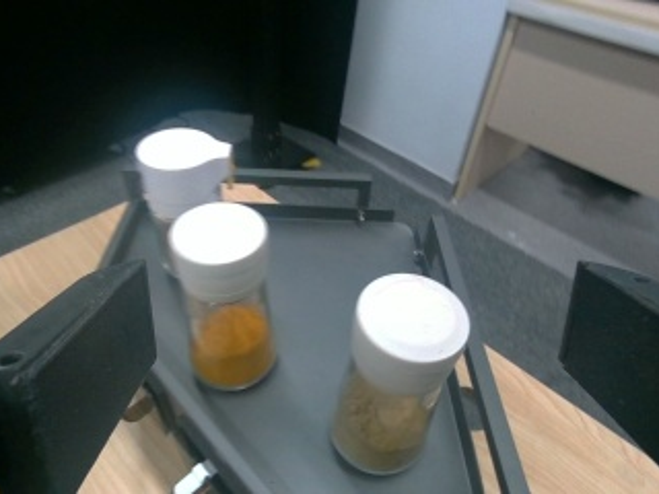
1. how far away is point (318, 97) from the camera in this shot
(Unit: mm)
2124 millimeters
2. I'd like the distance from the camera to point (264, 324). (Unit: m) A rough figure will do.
0.33 meters
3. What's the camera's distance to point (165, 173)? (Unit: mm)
348 millimeters
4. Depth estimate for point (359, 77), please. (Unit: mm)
2075 millimeters
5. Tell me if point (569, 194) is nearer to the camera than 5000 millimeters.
Yep
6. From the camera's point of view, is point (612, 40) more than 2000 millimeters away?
Nope
